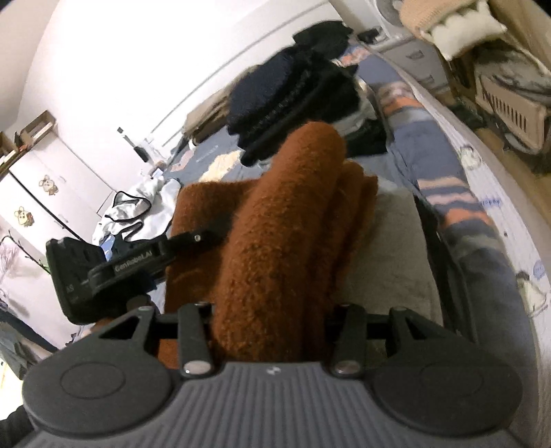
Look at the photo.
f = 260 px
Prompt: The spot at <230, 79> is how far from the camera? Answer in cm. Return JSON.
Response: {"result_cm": 152}

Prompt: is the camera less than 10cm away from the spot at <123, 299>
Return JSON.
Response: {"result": false}

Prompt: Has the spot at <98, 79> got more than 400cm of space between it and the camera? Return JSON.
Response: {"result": false}

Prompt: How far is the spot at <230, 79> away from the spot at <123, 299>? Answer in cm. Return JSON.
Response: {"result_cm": 174}

